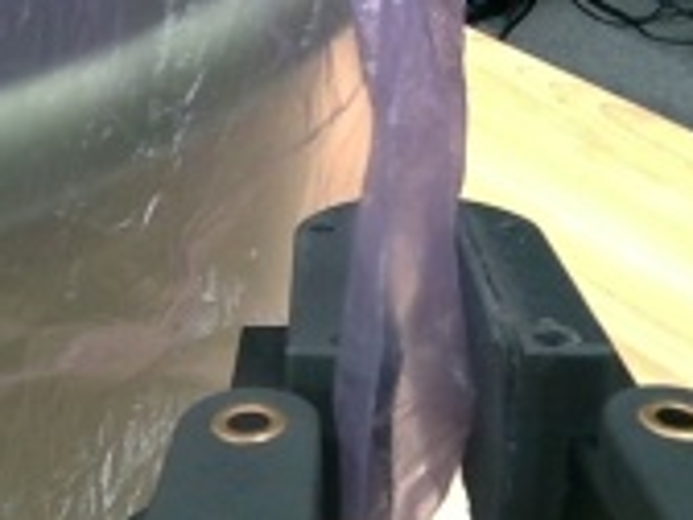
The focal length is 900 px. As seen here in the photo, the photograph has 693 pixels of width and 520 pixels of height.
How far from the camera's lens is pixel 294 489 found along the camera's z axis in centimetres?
6.4

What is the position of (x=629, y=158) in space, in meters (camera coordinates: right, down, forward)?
(0.130, -0.047, 0.412)

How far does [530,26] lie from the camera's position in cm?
177.0

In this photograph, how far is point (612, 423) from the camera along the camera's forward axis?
0.070 m

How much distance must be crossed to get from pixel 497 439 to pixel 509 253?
21mm

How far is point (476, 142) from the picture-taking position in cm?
41.4

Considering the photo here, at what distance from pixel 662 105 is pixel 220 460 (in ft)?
5.447

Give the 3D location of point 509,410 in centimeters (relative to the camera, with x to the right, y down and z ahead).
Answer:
(1.4, 1.3, 7.7)

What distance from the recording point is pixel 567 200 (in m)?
0.387

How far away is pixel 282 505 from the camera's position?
2.46 inches

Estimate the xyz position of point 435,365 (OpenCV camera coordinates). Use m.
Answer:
(0.009, 0.010, 0.088)

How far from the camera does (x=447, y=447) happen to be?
87mm

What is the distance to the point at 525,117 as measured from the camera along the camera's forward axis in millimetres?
431

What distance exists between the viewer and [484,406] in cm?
8.3
